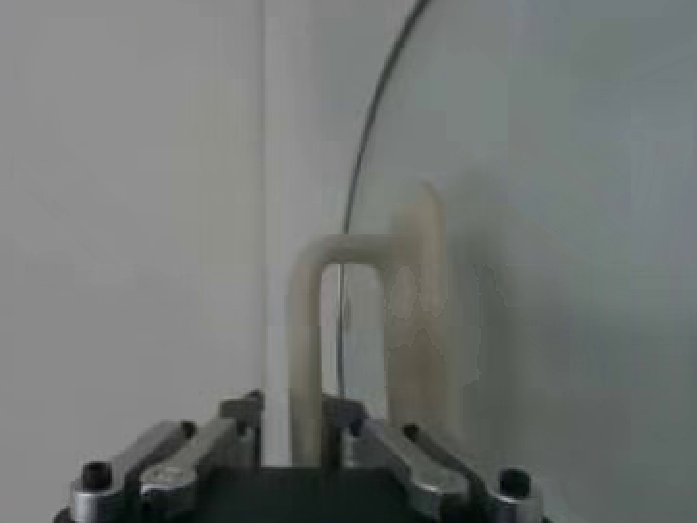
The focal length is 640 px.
Which one's further back, point <412, 105> or point <261, 72>?
[A] point <412, 105> [B] point <261, 72>
[B]
What depth would a depth sensor at the camera report for point <493, 161>?
[A] 12.2 cm [B] 22.0 cm
[B]
how far point <261, 72> from point <170, 402>
[A] 58.6 cm [B] 28.8 cm [C] 14.2 cm
[B]
point <402, 55> further from lens than point <597, 302>
[A] Yes [B] No
[A]
How far off is point <412, 105> from point <402, 55>?
[A] 1.2 cm [B] 0.3 cm [C] 0.6 cm [D] 2.4 cm
[D]
What's the distance from my viewpoint to point <39, 278>?
[A] 74.4 cm [B] 48.4 cm
[B]
What's the camera's distance to point <170, 402>?
[A] 28.7 cm [B] 52.4 cm [C] 15.8 cm
[B]
